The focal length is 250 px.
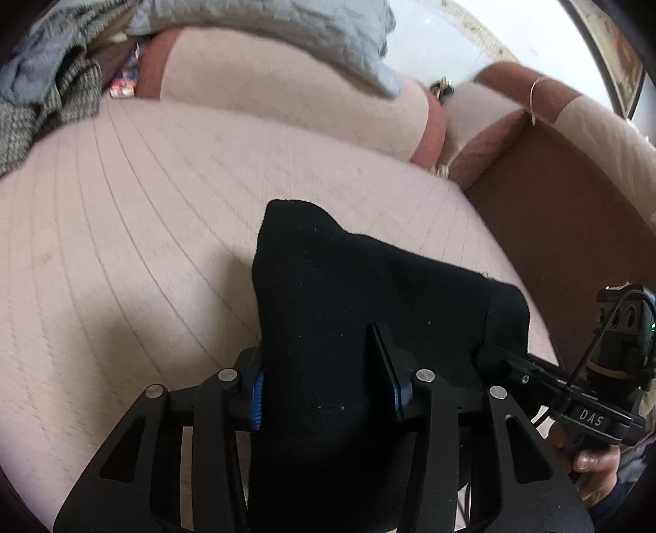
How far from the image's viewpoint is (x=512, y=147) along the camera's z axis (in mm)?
540

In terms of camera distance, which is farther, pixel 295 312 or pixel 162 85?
pixel 162 85

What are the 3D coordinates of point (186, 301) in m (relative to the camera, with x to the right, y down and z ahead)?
(-0.096, 0.022, 0.157)

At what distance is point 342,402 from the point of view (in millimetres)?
85

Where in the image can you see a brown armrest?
(553,213)

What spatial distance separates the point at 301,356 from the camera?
9.3cm

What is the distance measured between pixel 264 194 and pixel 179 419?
241mm

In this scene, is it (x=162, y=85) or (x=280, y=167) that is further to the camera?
(x=162, y=85)

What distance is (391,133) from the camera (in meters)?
0.53

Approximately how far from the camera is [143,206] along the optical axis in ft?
0.62

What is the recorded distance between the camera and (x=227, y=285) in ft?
0.59

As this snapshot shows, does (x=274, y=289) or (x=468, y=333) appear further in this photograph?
(x=468, y=333)

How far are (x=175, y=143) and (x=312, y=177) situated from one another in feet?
0.65

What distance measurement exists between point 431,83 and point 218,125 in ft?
2.46

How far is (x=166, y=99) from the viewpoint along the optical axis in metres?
0.37

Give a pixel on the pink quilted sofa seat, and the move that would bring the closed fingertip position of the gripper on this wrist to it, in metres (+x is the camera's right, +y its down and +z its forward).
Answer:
(143, 229), offset (-0.154, -0.069, 0.045)

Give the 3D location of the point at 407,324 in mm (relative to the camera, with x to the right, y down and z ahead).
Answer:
(48, 32, 140)

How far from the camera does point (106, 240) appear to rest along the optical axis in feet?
0.50

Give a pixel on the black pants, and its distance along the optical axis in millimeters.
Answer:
(349,295), 122 millimeters

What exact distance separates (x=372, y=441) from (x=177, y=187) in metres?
0.27
